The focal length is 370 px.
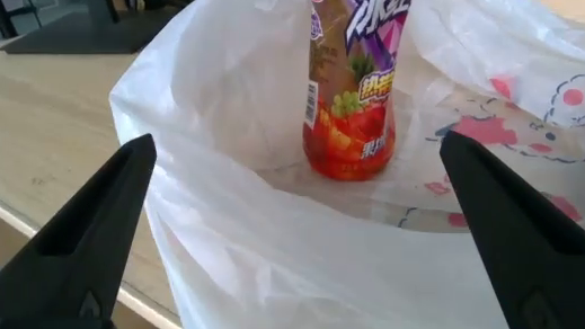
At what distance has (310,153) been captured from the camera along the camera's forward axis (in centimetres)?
25.9

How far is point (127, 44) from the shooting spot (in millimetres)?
500

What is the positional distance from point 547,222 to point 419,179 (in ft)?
0.577

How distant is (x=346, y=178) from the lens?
252 millimetres

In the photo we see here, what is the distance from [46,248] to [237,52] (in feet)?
0.546

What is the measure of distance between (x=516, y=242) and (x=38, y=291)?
0.098 meters

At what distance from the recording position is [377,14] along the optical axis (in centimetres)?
18.9

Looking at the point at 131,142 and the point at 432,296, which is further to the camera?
the point at 432,296

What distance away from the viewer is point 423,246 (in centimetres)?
16.4

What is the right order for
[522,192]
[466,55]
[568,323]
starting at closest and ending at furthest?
[568,323]
[522,192]
[466,55]

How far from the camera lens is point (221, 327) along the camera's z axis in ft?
0.439

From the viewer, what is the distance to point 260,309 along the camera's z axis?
0.135m

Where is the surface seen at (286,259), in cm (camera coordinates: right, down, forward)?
(-0.2, 3.6, 13.8)

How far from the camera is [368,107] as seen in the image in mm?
225

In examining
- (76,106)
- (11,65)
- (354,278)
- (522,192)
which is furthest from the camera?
(11,65)

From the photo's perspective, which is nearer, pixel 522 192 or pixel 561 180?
pixel 522 192

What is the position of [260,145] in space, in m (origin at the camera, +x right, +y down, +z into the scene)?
(-0.023, -0.013, 0.263)

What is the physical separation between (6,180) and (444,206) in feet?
1.083

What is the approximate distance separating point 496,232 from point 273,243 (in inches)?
2.96

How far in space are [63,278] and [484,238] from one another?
98 millimetres

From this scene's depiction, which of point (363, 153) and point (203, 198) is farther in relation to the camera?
point (363, 153)

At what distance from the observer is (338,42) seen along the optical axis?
7.97 inches

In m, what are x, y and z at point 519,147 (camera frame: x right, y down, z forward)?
(0.168, -0.013, 0.280)
